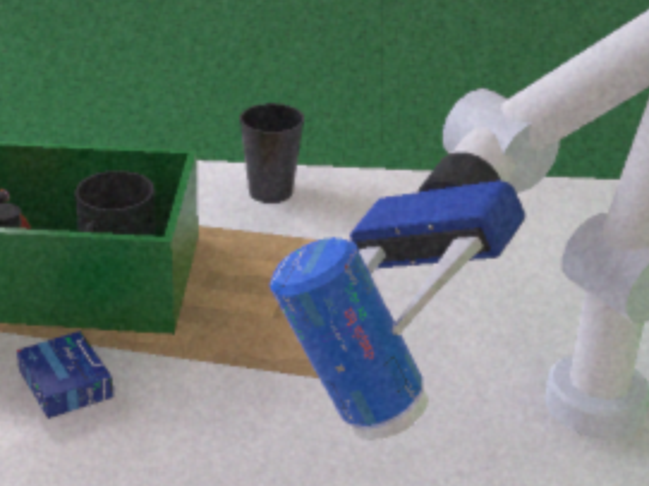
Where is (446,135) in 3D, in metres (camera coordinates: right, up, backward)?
(0.116, 0.103, -1.187)

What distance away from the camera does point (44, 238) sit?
1.263 meters

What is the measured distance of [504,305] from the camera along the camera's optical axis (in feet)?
4.582

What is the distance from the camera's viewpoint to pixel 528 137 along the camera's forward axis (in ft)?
3.746

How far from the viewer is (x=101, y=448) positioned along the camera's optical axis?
116.8cm

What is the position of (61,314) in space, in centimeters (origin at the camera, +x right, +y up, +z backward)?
(-28.7, -7.9, -131.7)

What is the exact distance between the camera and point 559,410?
122.4cm

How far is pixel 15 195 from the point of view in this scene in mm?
1460

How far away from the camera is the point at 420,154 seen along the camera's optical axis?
9.673ft

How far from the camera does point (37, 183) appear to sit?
57.07 inches

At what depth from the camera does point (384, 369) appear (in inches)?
37.60

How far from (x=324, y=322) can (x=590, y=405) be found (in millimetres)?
383

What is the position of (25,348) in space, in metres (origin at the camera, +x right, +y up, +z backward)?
(-0.310, -0.110, -1.247)
